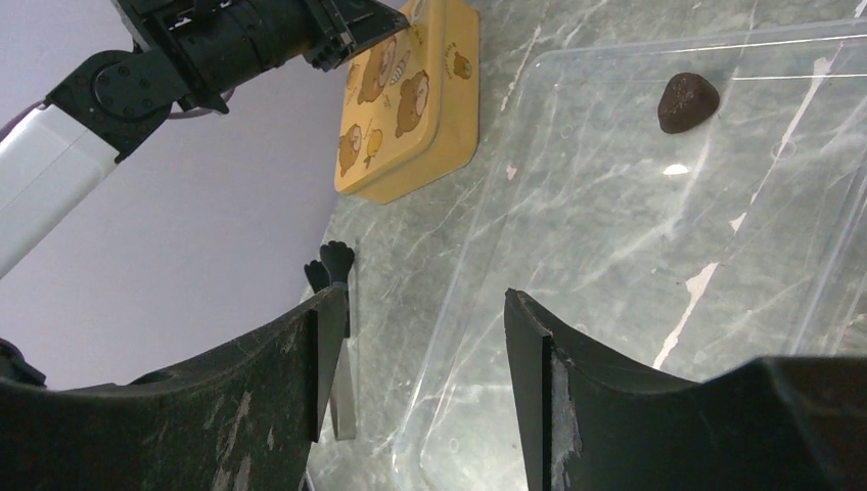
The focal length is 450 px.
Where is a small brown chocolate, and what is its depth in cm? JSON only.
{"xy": [690, 96], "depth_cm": 24.9}
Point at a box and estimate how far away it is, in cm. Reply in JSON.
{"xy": [410, 101], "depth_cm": 41.1}
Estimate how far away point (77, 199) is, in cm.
32.0
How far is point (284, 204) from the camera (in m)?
0.645
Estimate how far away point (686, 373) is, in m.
0.237
